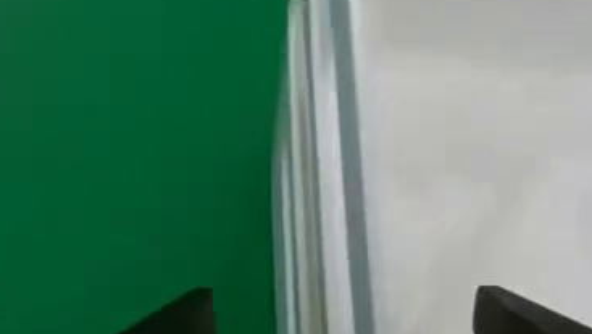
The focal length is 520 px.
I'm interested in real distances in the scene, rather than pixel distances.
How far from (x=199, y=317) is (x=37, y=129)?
0.13 metres

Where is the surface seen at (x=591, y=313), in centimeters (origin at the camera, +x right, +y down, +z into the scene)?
(10.5, 5.2, 18.1)

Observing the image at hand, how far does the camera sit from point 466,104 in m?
0.20

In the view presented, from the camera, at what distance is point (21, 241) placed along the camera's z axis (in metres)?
0.17

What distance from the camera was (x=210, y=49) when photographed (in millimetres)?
207

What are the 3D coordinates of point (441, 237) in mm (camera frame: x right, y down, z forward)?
(51, 25, 182)

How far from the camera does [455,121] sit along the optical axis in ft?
0.65

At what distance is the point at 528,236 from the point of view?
0.19 m

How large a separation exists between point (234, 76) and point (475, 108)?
0.09 m

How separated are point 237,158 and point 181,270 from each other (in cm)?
4.6

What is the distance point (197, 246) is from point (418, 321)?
8.0 cm

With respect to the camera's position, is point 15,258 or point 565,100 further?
point 565,100

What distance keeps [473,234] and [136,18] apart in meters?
0.15

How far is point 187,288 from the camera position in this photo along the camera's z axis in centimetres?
17.3

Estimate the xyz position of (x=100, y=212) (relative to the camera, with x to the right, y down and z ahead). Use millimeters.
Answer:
(-67, 16, 177)

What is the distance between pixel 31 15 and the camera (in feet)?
0.65

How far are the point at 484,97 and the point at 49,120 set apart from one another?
161mm

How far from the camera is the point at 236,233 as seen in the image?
18.3cm

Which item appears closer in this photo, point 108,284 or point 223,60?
point 108,284

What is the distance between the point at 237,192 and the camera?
18.8cm
